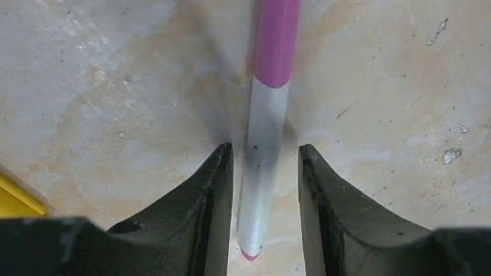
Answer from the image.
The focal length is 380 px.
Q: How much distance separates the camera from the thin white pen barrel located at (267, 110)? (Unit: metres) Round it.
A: 0.13 m
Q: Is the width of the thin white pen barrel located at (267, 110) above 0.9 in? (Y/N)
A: N
